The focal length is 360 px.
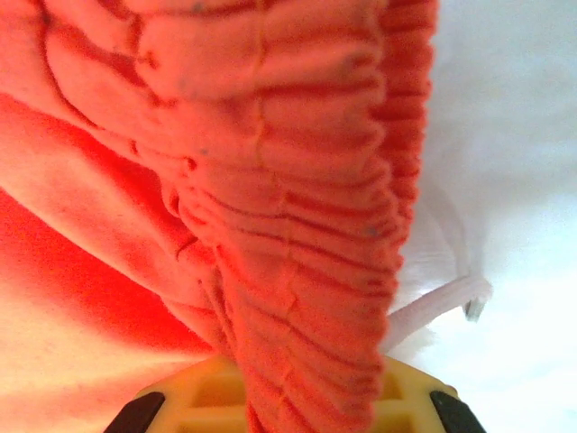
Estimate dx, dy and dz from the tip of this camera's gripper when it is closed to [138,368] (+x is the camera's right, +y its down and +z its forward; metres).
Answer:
(-0.045, 0.009, 0.011)

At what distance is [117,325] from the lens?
0.324 feet

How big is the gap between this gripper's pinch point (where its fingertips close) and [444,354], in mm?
51

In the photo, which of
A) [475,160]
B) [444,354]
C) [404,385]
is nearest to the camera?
[404,385]

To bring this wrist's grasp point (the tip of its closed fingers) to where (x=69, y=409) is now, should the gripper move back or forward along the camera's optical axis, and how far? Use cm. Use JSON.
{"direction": "forward", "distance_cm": 2.1}

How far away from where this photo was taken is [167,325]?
0.326 ft

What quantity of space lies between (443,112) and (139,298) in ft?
0.309

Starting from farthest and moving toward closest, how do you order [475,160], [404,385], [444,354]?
[444,354], [475,160], [404,385]

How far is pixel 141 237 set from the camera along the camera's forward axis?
0.086 m

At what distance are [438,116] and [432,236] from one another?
3.2 cm

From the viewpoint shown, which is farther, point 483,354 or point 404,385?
point 483,354

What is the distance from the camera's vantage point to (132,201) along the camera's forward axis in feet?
0.271

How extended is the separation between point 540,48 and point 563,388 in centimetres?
9.7

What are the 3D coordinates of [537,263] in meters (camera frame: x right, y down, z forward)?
(0.067, 0.012, 0.095)

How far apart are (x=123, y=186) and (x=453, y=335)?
0.101 metres

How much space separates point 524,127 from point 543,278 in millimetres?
42

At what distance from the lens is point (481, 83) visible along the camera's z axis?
0.082 meters

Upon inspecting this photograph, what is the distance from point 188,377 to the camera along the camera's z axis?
6.9cm

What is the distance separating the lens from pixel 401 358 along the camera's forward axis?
0.367 feet

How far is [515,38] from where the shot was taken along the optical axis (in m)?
0.078

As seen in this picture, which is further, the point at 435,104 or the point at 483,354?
the point at 483,354

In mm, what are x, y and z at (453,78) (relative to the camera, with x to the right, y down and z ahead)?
(39, -33, 83)

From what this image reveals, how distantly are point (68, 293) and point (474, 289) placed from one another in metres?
0.113

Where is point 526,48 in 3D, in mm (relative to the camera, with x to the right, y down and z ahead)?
(53, -38, 78)

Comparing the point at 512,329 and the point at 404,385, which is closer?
the point at 404,385

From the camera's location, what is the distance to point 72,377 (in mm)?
108

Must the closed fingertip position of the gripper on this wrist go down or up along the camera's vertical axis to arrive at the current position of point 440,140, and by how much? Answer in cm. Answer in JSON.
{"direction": "up", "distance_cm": 5.5}
